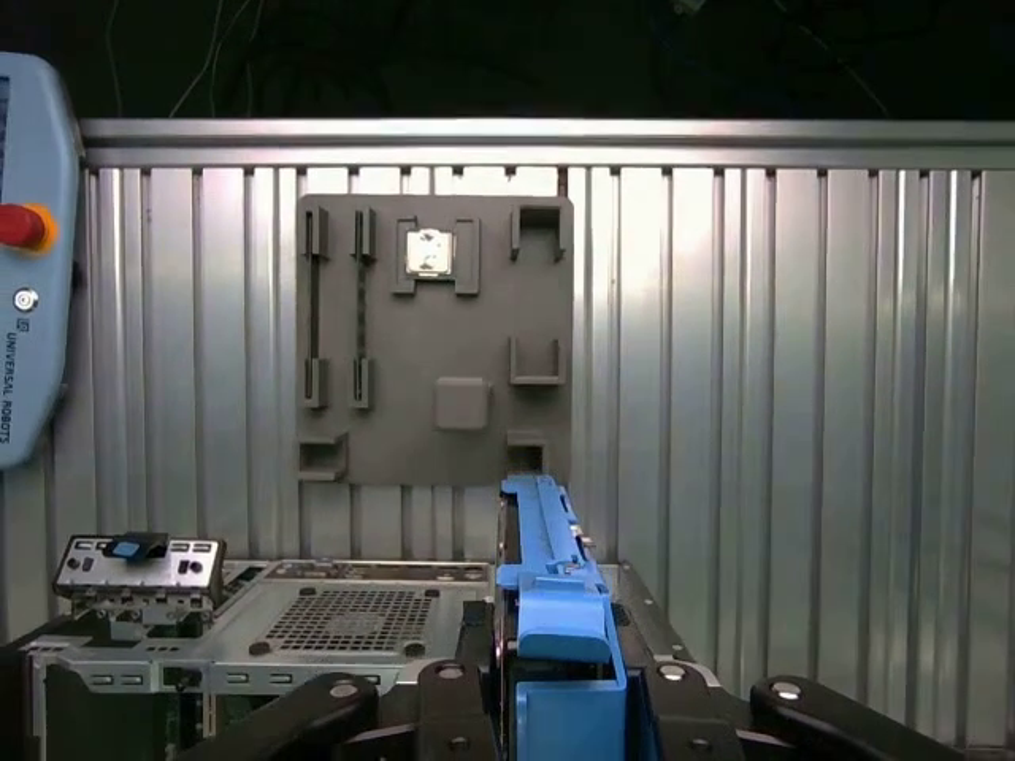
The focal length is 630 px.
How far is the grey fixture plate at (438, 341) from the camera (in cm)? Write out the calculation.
Actual size ~ 21.5 cm
Edge pixels: (432, 484), (435, 195)
Size in pixels = sqrt((435 - 432)**2 + (484 - 195)**2) = 289 px
Distance = focal length * actual size / size in pixels = 630 * 21.5 / 289 = 46.9 cm
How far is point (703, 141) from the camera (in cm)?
47.4
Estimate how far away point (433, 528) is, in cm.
48.0
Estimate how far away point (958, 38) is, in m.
1.267
